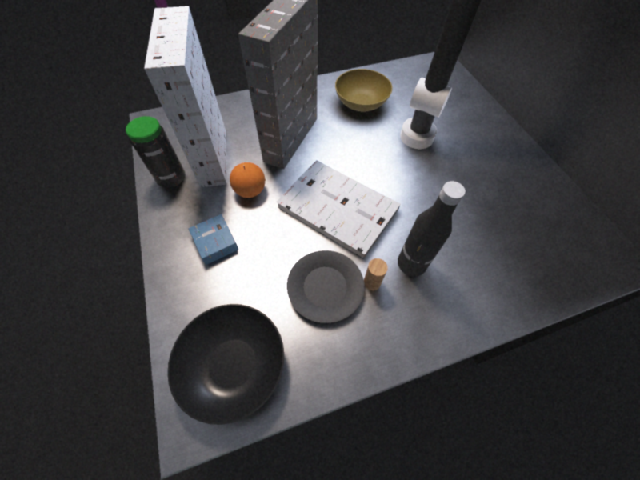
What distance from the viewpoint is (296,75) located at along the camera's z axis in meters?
0.662

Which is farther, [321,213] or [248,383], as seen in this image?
[321,213]

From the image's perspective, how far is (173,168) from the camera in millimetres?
709

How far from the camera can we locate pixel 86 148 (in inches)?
80.49

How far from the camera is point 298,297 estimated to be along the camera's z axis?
0.608 metres

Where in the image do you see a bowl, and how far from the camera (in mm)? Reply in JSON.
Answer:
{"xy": [226, 364], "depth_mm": 554}

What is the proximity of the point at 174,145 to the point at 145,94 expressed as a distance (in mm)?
1910

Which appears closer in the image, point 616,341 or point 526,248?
point 526,248

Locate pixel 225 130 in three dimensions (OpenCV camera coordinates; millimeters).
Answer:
(-243, -280, 841)

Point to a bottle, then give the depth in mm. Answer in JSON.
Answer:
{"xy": [430, 231], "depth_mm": 518}

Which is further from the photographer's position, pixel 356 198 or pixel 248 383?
pixel 356 198

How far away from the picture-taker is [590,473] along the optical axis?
1.229 meters

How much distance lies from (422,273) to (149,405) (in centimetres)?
127.8

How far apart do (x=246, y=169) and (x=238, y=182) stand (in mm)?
33

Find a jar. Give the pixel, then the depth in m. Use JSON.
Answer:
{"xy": [155, 151], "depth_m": 0.653}

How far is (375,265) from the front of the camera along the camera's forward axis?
0.579 metres

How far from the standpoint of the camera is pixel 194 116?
23.22 inches

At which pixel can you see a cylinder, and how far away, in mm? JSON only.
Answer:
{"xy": [375, 274], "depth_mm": 570}

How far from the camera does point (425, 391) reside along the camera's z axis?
4.476 ft

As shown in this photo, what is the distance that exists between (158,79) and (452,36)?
1.765ft

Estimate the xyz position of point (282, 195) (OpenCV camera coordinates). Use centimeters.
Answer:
(-8.1, -9.7, 71.6)
